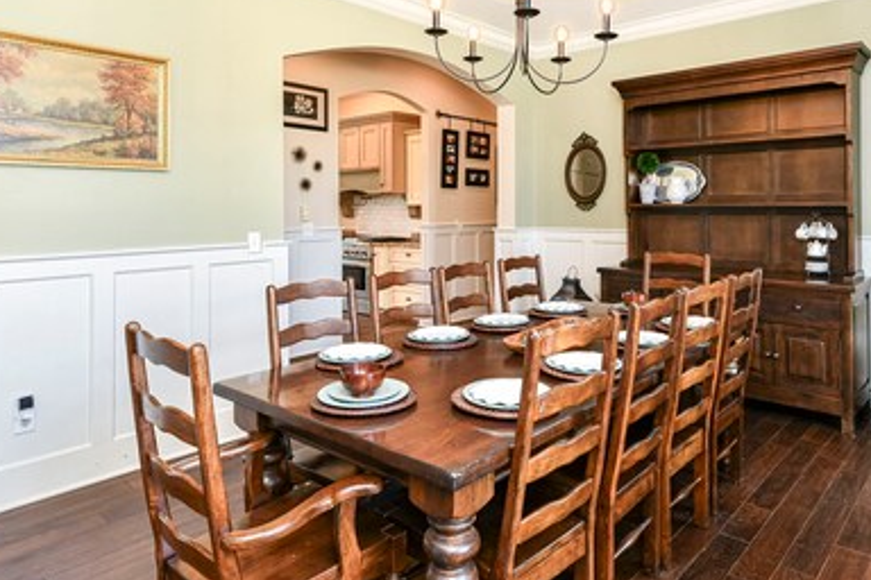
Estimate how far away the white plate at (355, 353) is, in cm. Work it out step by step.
Edges: (318, 358), (391, 348)
Real span ~ 25.7 cm
Span in pixels = sqrt((391 - 318)**2 + (358 - 348)**2) = 74 px
Focal length ~ 630 px
Distance from the camera = focal length * real span / span in pixels = 630 * 25.7 / 74 = 218.8 cm
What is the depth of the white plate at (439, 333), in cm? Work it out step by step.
Edges: (406, 335), (472, 335)
Real span ~ 25.9 cm
Span in pixels = 472 - 406 = 66 px
Distance from the camera = focal length * real span / span in pixels = 630 * 25.9 / 66 = 247.2 cm
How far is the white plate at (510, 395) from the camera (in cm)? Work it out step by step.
Edges: (460, 391), (548, 390)
Real span ~ 24.9 cm
Span in pixels = sqrt((548 - 460)**2 + (391 - 390)**2) = 88 px
Distance from the camera = focal length * real span / span in pixels = 630 * 24.9 / 88 = 178.3 cm
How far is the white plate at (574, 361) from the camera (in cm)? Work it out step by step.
Edges: (544, 363), (603, 363)
Real span ~ 19.7 cm
Span in pixels = 603 - 544 = 59 px
Distance from the camera = focal length * real span / span in pixels = 630 * 19.7 / 59 = 210.4 cm
